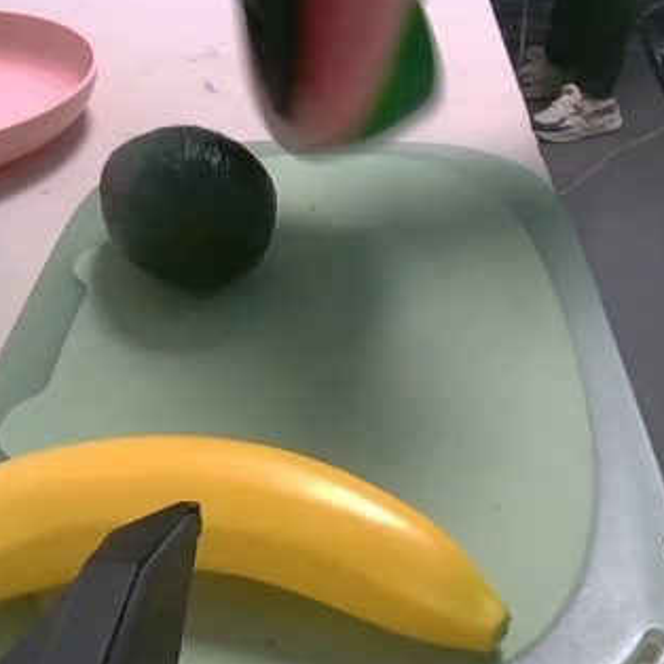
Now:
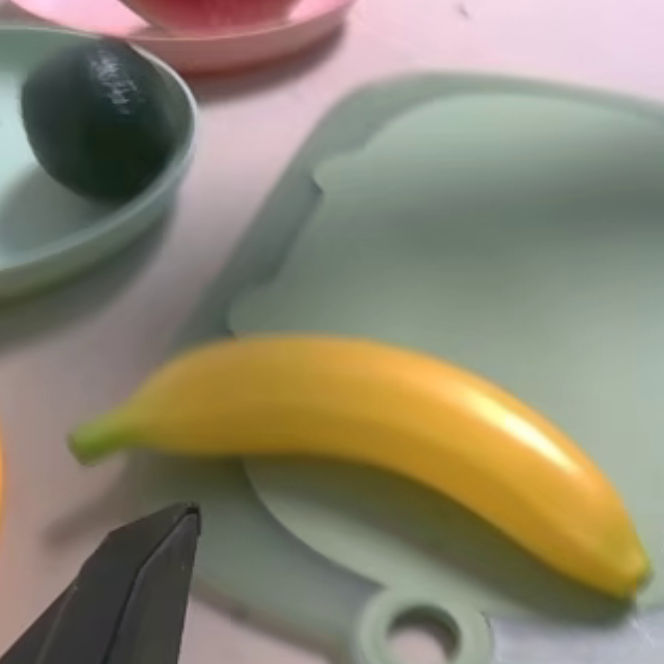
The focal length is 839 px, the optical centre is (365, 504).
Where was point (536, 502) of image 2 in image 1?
[368, 571]
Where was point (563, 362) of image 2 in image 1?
[374, 413]
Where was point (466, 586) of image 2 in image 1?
out of view
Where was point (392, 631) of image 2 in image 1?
out of view
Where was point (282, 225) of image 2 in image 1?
[48, 328]
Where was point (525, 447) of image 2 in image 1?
[344, 513]
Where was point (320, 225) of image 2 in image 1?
[90, 320]
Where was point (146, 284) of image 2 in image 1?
out of view
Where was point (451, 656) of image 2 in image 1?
out of view
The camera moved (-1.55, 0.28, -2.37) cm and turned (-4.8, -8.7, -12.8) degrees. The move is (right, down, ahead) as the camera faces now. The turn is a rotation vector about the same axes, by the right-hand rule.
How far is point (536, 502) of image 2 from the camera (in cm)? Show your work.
Same point in image 1: (368, 571)
Lens distortion: small
With the camera's turn undone = (368, 571) rotated by (4.8, 8.7, 12.8) degrees = (488, 515)
Shift in x = 488 − 536 = -48 px
Pixels from centre = 488 − 365 = 123 px
Depth = (focal length × move right − pixels from centre × move ahead) / shift = (839 × (-1.55) − 123 × (-2.37)) / (-48) = (-1300.45 − (-291.51)) / (-48) = -1008.94 / (-48) = 21.0 cm
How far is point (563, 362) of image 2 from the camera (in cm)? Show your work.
Same point in image 1: (374, 413)
Lens distortion: small
With the camera's turn undone = (374, 413) rotated by (4.8, 8.7, 12.8) degrees = (531, 358)
Shift in x = 531 − 563 = -32 px
Pixels from centre = 531 − 365 = 166 px
Depth = (focal length × move right − pixels from centre × move ahead) / shift = (839 × (-1.55) − 166 × (-2.37)) / (-32) = (-1300.45 − (-393.42)) / (-32) = -907.03 / (-32) = 28.3 cm
